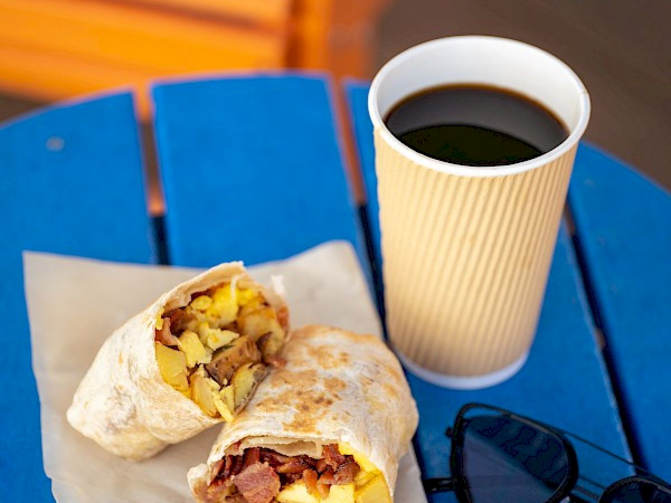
> The paper coffee cup — depth?
A: 109 centimeters
B: 58 centimeters
B
> From the camera, how far is the white cup rim?
A: 26 centimeters
B: 119 centimeters
C: 254 centimeters
D: 56 centimeters
D
> dist the white cup rim near x=461, y=167 to the paper coffee cup near x=470, y=216, in centimetres?
3 centimeters
> Where along the depth axis is pixel x=373, y=260, counting from the camera?
A: 72 centimeters
B: 50 centimeters
A
